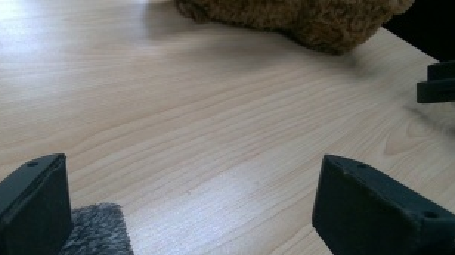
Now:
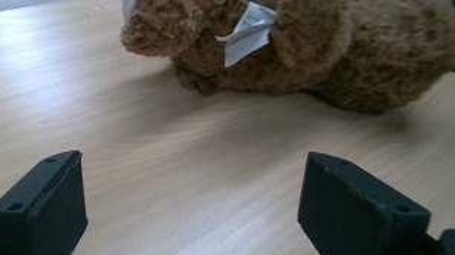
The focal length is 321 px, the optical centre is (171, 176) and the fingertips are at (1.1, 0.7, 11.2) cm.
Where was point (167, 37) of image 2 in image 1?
out of view
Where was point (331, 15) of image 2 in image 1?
out of view
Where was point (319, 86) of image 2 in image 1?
[290, 24]
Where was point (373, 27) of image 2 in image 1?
out of view
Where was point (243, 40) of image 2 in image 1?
out of view
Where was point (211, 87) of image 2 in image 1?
[204, 16]
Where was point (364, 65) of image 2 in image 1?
[324, 3]
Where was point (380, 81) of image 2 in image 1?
[336, 17]
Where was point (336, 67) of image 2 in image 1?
[304, 5]
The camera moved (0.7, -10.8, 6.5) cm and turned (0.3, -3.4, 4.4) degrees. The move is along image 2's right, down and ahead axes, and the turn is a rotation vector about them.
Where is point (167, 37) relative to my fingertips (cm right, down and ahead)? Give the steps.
Match in image 1: out of view, so can't triangulate
Estimated depth ≈ 23.6 cm
Right of the camera = (x − centre x) × depth ÷ focal length = (167 − 171) × 23.6 ÷ 321 = -0.3 cm
Down from the camera = (y − centre y) × depth ÷ focal length = (37 − 176) × 23.6 ÷ 321 = -10.2 cm
Offset = (right, down, depth) − fingertips = (-0.3, -10.2, 23.6) − (1.1, 0.7, 11.2) = (-1.4, -10.9, 12.4) cm
Would closing now pinch that exact spot? no
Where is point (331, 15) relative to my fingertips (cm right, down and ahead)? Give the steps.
Match in image 1: out of view, so can't triangulate
Estimated depth ≈ 24.1 cm
Right of the camera ≈ 12.2 cm
Down from the camera ≈ -12.2 cm
Offset = (right, down, depth) − fingertips = (12.2, -12.2, 24.1) − (1.1, 0.7, 11.2) = (11.1, -12.9, 12.9) cm
Would closing now pinch that exact spot? no
